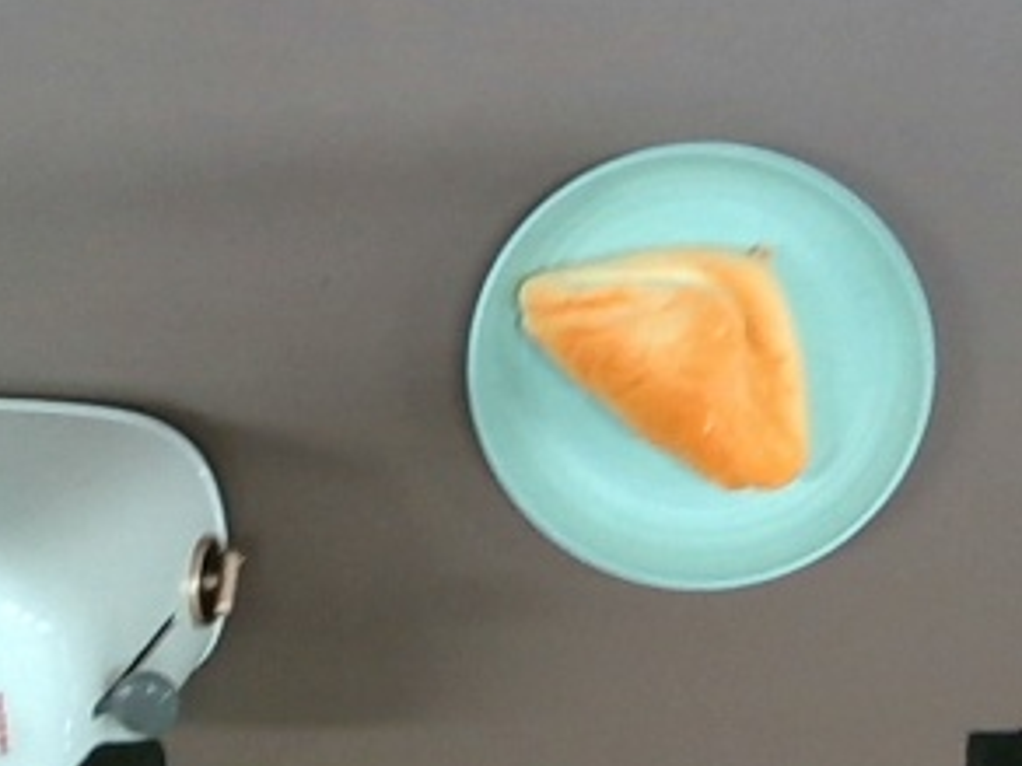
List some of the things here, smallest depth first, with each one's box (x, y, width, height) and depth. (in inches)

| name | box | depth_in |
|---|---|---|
| bread slice | [518, 248, 290, 242] | 22.1 |
| light green plate | [469, 143, 465, 448] | 24.0 |

